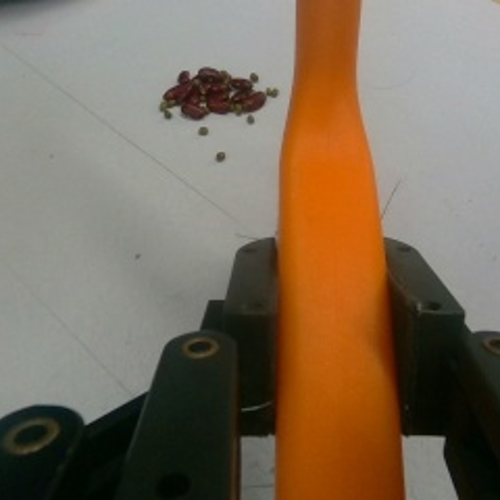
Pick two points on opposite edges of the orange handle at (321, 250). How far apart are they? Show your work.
True size ≈ 2.1 cm
Edges: (280, 250), (382, 250)
Size in the image = 382 - 280 = 102 px
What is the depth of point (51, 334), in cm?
19.6
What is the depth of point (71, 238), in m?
0.222
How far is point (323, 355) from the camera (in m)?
0.081
